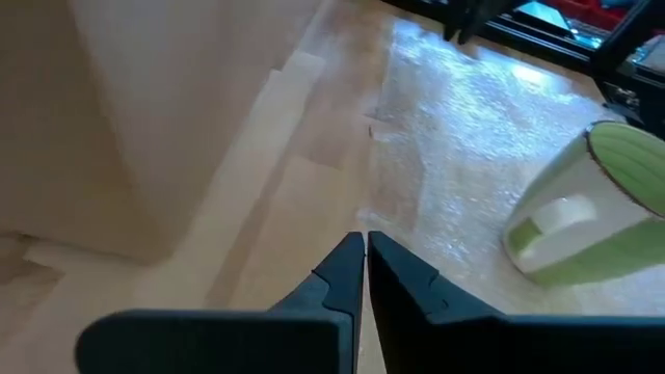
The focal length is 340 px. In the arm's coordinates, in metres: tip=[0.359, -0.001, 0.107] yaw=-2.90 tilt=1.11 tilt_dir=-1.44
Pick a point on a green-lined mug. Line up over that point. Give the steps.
Green-lined mug: pixel (585, 232)
Spot straight below the gripper: (312, 354)
Error right in the picture ≈ 0.147 m
Error up in the picture ≈ 0.053 m
Picture right, in the arm's axes = (cos(yaw), sin(yaw)) = (cos(-2.90), sin(-2.90)) = (-0.971, -0.239)
Picture up, in the arm's axes = (-sin(yaw), cos(yaw)) = (0.239, -0.971)
Move = error right × picture right + error up × picture up = 0.147 × (-0.971, -0.239) + 0.053 × (0.239, -0.971) = (-0.130, -0.087) m
New position = tip + move = (0.359, -0.001) + (-0.130, -0.087) = (0.229, -0.088) m
Distance to move = √((-0.130)² + (-0.087)²) = 0.156 m
Lined up before moving (within 0.02 m)? 0.156 ≥ 0.02, so no
